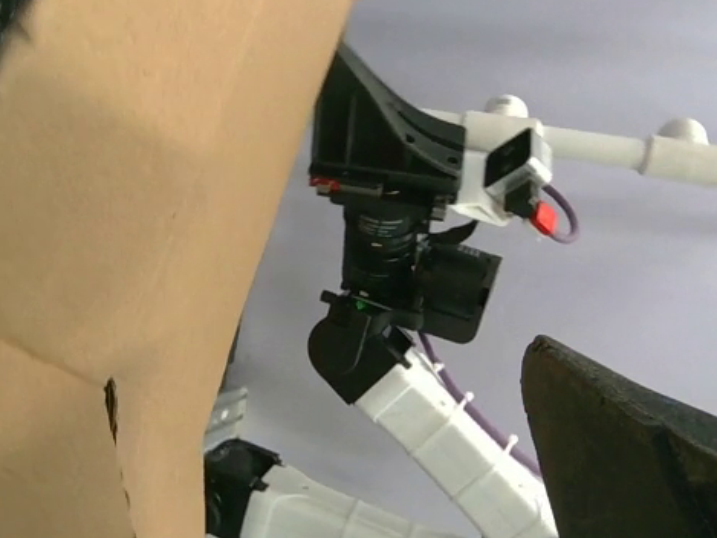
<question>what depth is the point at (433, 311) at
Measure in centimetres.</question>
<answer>49.6</answer>
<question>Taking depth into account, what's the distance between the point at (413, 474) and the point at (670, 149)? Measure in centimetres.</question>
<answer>50.9</answer>
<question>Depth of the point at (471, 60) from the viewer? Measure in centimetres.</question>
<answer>84.4</answer>
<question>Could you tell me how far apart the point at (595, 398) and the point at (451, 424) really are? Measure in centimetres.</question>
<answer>41.6</answer>
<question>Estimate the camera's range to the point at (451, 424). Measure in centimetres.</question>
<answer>51.4</answer>
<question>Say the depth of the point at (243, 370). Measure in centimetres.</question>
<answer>90.8</answer>
